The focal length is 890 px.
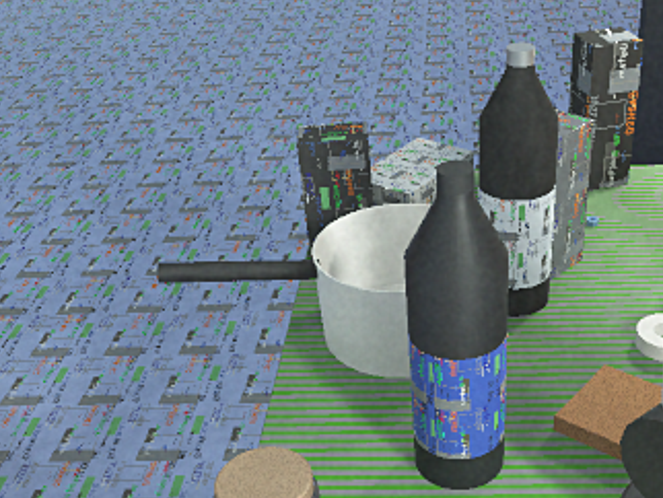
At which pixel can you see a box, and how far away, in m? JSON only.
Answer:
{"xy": [606, 99], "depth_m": 1.261}

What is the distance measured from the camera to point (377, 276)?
3.712 ft

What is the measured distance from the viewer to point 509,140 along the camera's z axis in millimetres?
953

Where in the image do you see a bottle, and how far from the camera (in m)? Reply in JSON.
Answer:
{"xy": [519, 175], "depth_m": 0.970}

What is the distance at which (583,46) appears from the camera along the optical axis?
125.2 centimetres

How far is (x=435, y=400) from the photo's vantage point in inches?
30.52

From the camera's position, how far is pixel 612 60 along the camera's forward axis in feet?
4.049

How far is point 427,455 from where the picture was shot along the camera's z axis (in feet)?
2.687

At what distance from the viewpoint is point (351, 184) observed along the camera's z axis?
115.3 centimetres

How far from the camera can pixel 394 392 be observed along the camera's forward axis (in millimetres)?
958
